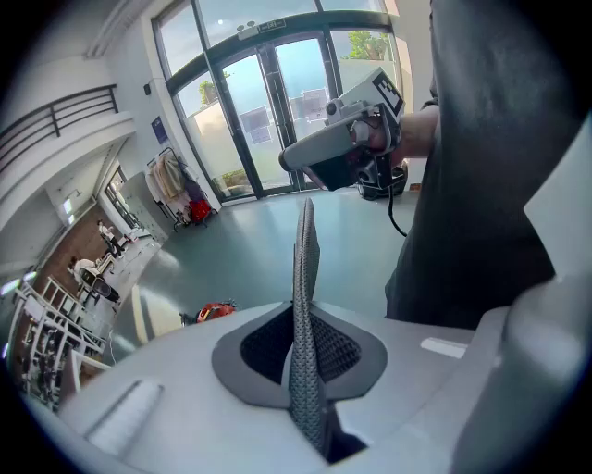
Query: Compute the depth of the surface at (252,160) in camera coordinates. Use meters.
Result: ~2.17 m
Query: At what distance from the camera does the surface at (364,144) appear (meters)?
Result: ~0.15 m
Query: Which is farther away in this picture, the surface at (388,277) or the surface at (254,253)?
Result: the surface at (254,253)
